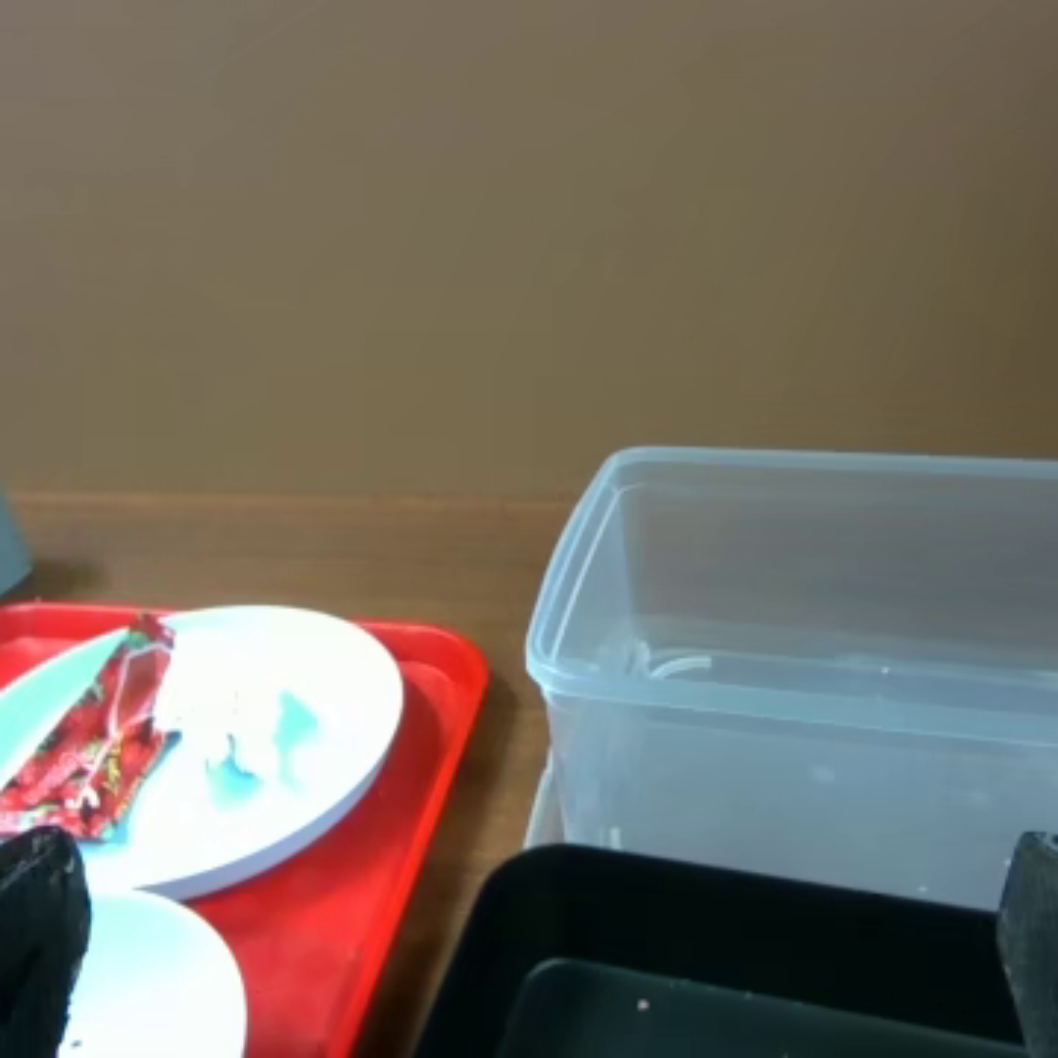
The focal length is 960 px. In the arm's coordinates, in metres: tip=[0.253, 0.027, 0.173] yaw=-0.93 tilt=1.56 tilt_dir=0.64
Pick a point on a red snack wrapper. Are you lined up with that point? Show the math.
Red snack wrapper: at (72, 789)
Spot straight below the gripper: below the image
Gap right in the image ≈ -0.194 m
Gap up in the image ≈ 0.220 m
Image right, in the arm's axes = (cos(yaw), sin(yaw)) = (cos(-0.93), sin(-0.93)) = (0.598, -0.802)
Image up, in the arm's axes = (-sin(yaw), cos(yaw)) = (0.802, 0.598)
Move = gap right × image right + gap up × image up = -0.194 × (0.598, -0.802) + 0.220 × (0.802, 0.598) = (0.060, 0.287) m
Target = tip + move = (0.253, 0.027) + (0.060, 0.287) = (0.313, 0.314) m
Length of the move = √(0.060² + 0.287²) = 0.293 m
Lined up (within 0.02 m)? 0.293 ≥ 0.02, so no
